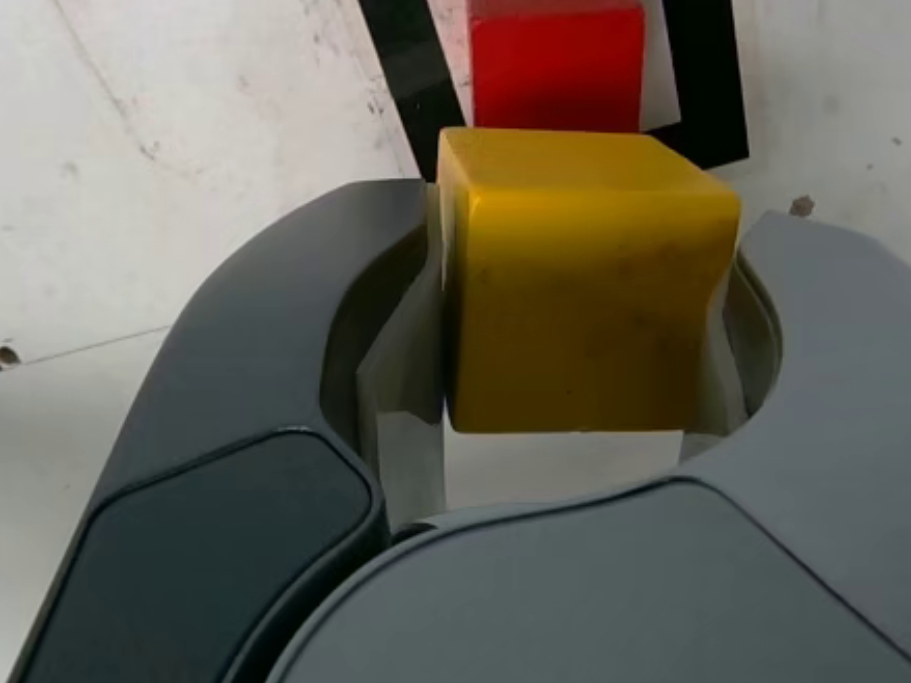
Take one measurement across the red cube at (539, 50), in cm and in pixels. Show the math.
Physical size ≈ 4.1 cm
Edge pixels: (467, 50), (642, 50)
Apparent size = 642 - 467 = 175 px
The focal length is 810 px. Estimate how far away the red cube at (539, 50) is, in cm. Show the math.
Distance = focal length * physical size / apparent size = 810 * 4.1 / 175 = 19.0 cm
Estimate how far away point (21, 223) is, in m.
0.260
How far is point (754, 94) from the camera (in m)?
0.233
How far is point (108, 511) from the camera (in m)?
0.070
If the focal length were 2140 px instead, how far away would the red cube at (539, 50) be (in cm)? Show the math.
Distance = focal length * physical size / apparent size = 2140 * 4.1 / 175 = 50.1 cm
